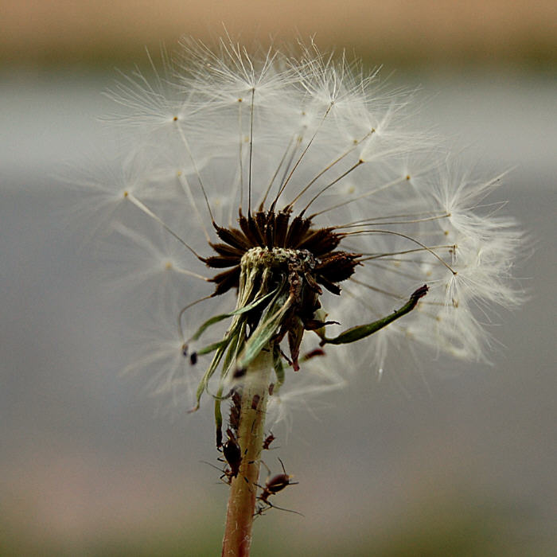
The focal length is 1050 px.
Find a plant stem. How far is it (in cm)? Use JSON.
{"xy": [249, 457], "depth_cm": 8.6}
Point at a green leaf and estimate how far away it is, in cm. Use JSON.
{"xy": [376, 324], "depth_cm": 8.3}
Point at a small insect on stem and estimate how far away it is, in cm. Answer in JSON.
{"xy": [273, 490], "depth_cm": 8.7}
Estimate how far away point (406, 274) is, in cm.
10.6
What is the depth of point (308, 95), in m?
0.10
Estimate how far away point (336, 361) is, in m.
0.11
